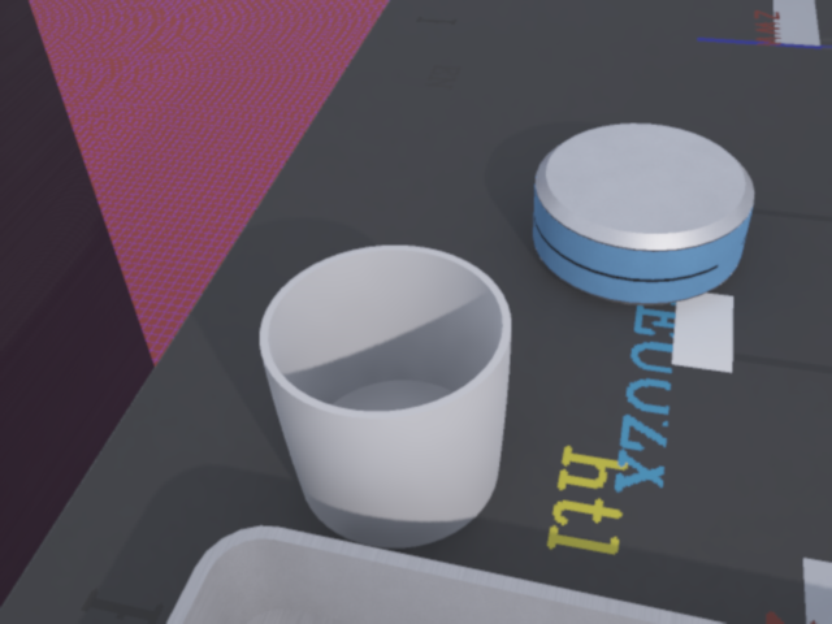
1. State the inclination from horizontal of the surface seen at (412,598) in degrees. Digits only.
90
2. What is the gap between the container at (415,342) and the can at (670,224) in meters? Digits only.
0.071
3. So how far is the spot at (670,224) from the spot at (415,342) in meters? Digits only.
0.106
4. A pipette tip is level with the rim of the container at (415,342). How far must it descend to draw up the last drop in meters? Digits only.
0.057
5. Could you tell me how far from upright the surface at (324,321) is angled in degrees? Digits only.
2
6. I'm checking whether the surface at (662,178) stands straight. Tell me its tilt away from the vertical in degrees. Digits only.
90
